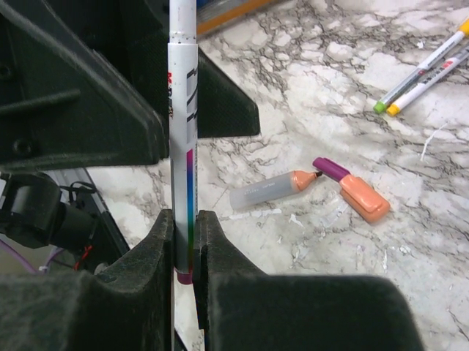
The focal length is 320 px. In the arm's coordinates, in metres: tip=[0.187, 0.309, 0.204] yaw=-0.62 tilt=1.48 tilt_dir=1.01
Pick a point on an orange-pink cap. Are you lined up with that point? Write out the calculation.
Orange-pink cap: pixel (360, 198)
Where the gripper would land if lowered vertically: (190, 216)
Error right in the image ≈ 0.064 m
Error up in the image ≈ 0.069 m
Image right, in the arm's axes = (cos(yaw), sin(yaw)) = (cos(-0.62), sin(-0.62)) = (0.814, -0.581)
Image up, in the arm's axes = (-sin(yaw), cos(yaw)) = (0.581, 0.814)
Move = error right × image right + error up × image up = 0.064 × (0.814, -0.581) + 0.069 × (0.581, 0.814) = (0.092, 0.019) m
New position = tip + move = (0.187, 0.309) + (0.092, 0.019) = (0.279, 0.328) m
Length of the move = √(0.092² + 0.019²) = 0.094 m
Lined up (within 0.02 m)? 0.094 ≥ 0.02, so no
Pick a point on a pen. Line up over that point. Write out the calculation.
Pen: pixel (183, 146)
Where the gripper would land if lowered vertically: (190, 216)
Error right in the image ≈ 0.028 m (measured parallel to the ground, though from here the point appears left of the landing spot)
Error up in the image ≈ 0.000 m
Image right, in the arm's axes = (cos(yaw), sin(yaw)) = (cos(-0.62), sin(-0.62)) = (0.814, -0.581)
Image up, in the arm's axes = (-sin(yaw), cos(yaw)) = (0.581, 0.814)
Move = error right × image right + error up × image up = 0.028 × (0.814, -0.581) + 0.000 × (0.581, 0.814) = (0.023, -0.016) m
New position = tip + move = (0.187, 0.309) + (0.023, -0.016) = (0.210, 0.293) m
Length of the move = √(0.023² + (-0.016)²) = 0.028 m
Lined up already (within 0.02 m)? 0.028 ≥ 0.02, so no
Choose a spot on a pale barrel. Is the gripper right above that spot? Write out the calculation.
Pale barrel: pixel (268, 189)
Where the gripper would land if lowered vertically: (190, 216)
Error right in the image ≈ -0.021 m (measured parallel to the ground, though from here the point appears right of the landing spot)
Error up in the image ≈ 0.108 m
Image right, in the arm's axes = (cos(yaw), sin(yaw)) = (cos(-0.62), sin(-0.62)) = (0.814, -0.581)
Image up, in the arm's axes = (-sin(yaw), cos(yaw)) = (0.581, 0.814)
Move = error right × image right + error up × image up = -0.021 × (0.814, -0.581) + 0.108 × (0.581, 0.814) = (0.046, 0.100) m
New position = tip + move = (0.187, 0.309) + (0.046, 0.100) = (0.233, 0.409) m
Length of the move = √(0.046² + 0.100²) = 0.110 m
Lined up (within 0.02 m)? 0.110 ≥ 0.02, so no
